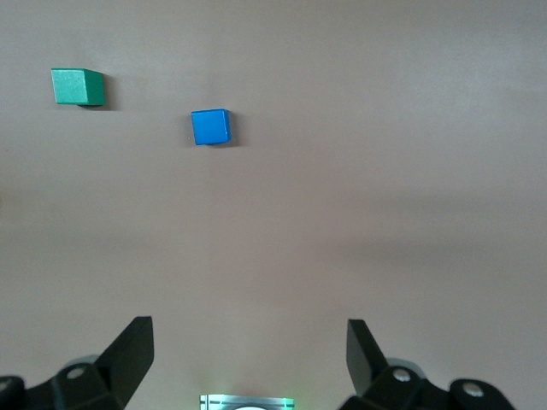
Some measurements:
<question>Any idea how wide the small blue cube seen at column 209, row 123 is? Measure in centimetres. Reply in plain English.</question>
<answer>Something like 5.3 cm.</answer>
